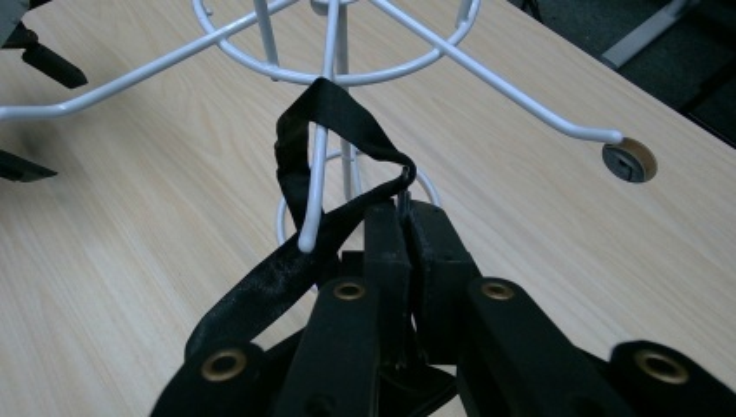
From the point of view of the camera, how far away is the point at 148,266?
0.966 ft

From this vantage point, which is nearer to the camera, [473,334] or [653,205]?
[473,334]

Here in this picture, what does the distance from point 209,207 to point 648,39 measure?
1446 millimetres

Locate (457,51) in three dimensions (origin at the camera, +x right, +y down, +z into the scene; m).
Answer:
(0.029, -0.050, 0.119)

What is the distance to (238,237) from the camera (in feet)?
1.003

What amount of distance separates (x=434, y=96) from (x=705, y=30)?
4.721ft

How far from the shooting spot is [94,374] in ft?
0.861

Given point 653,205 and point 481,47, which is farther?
point 481,47

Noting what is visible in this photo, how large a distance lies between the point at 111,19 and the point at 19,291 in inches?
11.55

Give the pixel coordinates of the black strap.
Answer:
(339,119)

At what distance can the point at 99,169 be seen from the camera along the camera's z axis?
1.083ft

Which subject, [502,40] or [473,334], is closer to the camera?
[473,334]

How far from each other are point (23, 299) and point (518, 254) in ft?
1.258

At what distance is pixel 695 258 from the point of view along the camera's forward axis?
30.4cm

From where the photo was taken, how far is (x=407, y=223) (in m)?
0.109

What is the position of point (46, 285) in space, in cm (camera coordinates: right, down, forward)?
(-24.6, 5.9, 28.7)

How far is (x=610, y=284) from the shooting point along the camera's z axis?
29.5cm

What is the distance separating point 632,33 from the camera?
1.197 m
